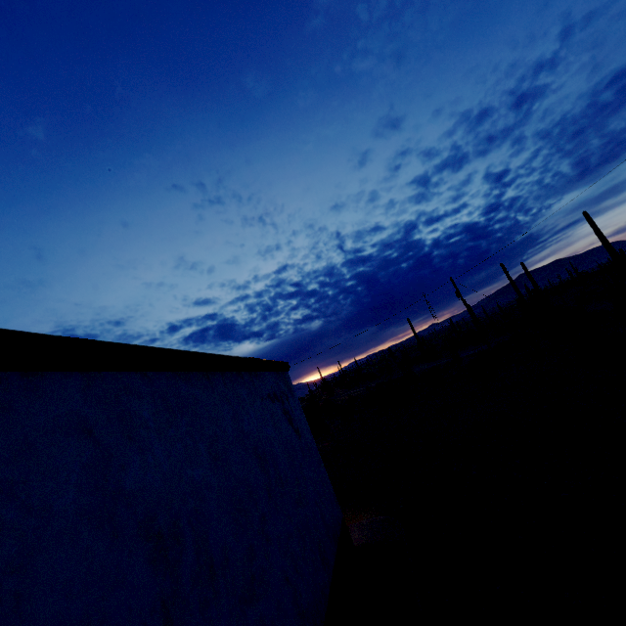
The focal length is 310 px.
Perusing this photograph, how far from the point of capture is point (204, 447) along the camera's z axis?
147 inches

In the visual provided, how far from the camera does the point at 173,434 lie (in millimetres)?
3307

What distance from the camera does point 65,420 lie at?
2270 millimetres

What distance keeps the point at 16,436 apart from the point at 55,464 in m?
0.31

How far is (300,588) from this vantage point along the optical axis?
448 cm

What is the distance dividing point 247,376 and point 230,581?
3238 millimetres

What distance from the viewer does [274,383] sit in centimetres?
739

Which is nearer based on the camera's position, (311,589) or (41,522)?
(41,522)

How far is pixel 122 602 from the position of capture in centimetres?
212

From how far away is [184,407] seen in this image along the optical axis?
3686 mm

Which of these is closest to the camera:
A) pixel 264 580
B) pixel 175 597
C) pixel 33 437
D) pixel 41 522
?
pixel 41 522

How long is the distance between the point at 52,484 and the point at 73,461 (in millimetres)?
202

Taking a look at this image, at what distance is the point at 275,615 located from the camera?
3646 mm

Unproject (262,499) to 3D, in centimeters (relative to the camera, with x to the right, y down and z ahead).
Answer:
(-73, 269, 452)

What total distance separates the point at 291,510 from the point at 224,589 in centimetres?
241

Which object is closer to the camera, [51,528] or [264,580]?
[51,528]

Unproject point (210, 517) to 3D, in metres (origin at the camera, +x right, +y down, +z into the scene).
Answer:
(-1.08, 2.16, 3.31)

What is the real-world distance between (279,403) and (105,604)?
5140mm

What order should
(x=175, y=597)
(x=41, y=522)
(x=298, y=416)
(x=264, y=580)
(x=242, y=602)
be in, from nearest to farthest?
(x=41, y=522), (x=175, y=597), (x=242, y=602), (x=264, y=580), (x=298, y=416)

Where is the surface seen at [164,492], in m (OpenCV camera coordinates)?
(-1.36, 1.64, 2.86)

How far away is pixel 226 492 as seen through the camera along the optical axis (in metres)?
3.76

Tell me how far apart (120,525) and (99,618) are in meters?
0.51

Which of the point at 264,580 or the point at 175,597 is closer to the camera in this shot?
the point at 175,597
